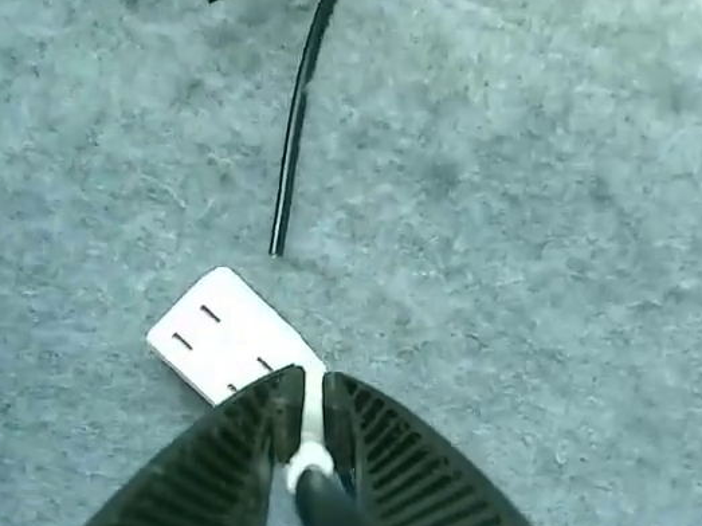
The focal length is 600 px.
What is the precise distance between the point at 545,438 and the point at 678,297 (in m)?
0.061

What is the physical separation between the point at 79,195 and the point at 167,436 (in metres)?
0.081

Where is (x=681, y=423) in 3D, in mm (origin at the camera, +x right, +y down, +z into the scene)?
(106, 52, 194)

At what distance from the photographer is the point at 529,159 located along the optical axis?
18.4 cm

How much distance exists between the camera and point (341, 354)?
19.3 centimetres

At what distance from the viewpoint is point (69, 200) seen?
188 millimetres

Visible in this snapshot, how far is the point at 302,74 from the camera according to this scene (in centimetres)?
18.2

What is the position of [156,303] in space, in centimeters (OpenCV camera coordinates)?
(-6.2, 1.3, 19.2)

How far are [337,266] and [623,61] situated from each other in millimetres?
105

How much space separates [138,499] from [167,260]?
0.370 feet

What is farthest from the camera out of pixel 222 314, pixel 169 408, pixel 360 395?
pixel 169 408

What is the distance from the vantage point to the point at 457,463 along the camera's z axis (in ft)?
0.314

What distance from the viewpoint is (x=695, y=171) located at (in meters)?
0.185

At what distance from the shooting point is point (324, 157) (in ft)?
0.610

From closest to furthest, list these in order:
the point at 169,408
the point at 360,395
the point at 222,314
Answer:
the point at 360,395
the point at 222,314
the point at 169,408

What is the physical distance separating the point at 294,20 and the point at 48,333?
0.123m

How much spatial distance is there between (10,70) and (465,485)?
177 millimetres

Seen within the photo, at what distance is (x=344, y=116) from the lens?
18.4 cm

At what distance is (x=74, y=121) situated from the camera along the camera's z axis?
18.6 cm

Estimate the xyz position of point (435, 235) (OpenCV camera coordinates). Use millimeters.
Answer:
(26, -9, 188)

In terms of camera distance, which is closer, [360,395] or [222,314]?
[360,395]

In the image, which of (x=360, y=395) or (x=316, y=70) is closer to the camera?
(x=360, y=395)
